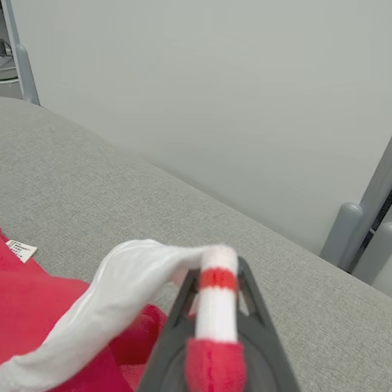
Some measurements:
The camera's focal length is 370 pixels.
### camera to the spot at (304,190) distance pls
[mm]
Roughly 689 millimeters

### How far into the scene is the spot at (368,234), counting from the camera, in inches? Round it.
Roughly 26 inches

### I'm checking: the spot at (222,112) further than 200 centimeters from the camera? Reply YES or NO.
NO

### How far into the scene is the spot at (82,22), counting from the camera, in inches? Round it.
Roughly 34 inches

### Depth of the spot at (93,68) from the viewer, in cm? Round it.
Roughly 92 centimeters

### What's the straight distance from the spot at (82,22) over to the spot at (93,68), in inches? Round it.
Roughly 4 inches

